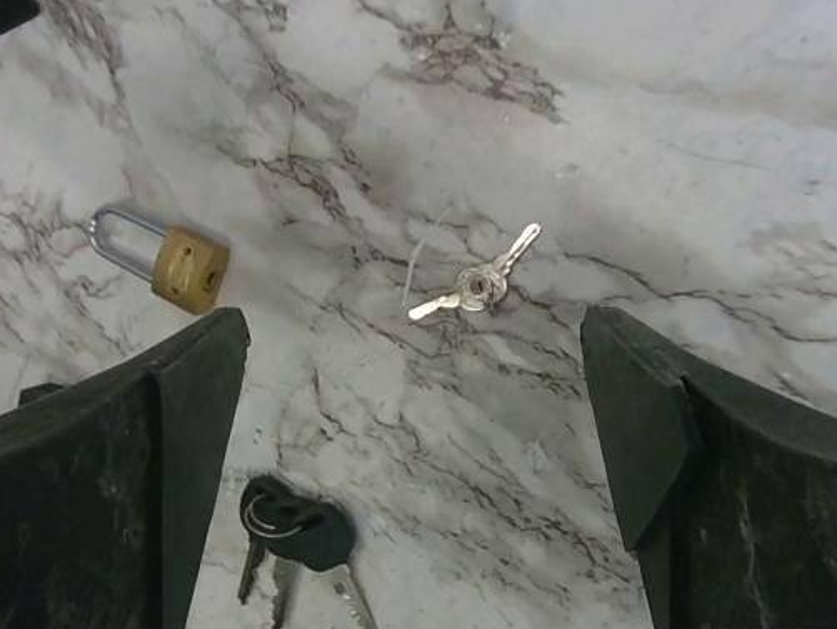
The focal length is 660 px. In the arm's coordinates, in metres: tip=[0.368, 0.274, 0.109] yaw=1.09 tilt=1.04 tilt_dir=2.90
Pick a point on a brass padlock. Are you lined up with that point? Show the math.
Brass padlock: pixel (185, 276)
Going straight down, the gripper lands at: (510, 316)
Offset right in the image ≈ -0.132 m
Offset up in the image ≈ 0.017 m
Image right, in the arm's axes = (cos(yaw), sin(yaw)) = (cos(1.09), sin(1.09)) = (0.462, 0.887)
Image up, in the arm's axes = (-sin(yaw), cos(yaw)) = (-0.887, 0.462)
Move = offset right × image right + offset up × image up = -0.132 × (0.462, 0.887) + 0.017 × (-0.887, 0.462) = (-0.076, -0.109) m
Goal = tip + move = (0.368, 0.274) + (-0.076, -0.109) = (0.292, 0.165) m
Distance to move = √((-0.076)² + (-0.109)²) = 0.133 m
Lined up (within 0.02 m)? 0.133 ≥ 0.02, so no
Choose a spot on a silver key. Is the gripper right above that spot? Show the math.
Silver key: pixel (342, 581)
Going straight down, the gripper lands at: (510, 316)
Offset right in the image ≈ -0.069 m
Offset up in the image ≈ -0.100 m
Image right, in the arm's axes = (cos(yaw), sin(yaw)) = (cos(1.09), sin(1.09)) = (0.462, 0.887)
Image up, in the arm's axes = (-sin(yaw), cos(yaw)) = (-0.887, 0.462)
Move = offset right × image right + offset up × image up = -0.069 × (0.462, 0.887) + (-0.100) × (-0.887, 0.462) = (0.057, -0.107) m
Goal = tip + move = (0.368, 0.274) + (0.057, -0.107) = (0.425, 0.167) m
Distance to move = √(0.057² + (-0.107)²) = 0.121 m
Lined up (within 0.02 m)? 0.121 ≥ 0.02, so no
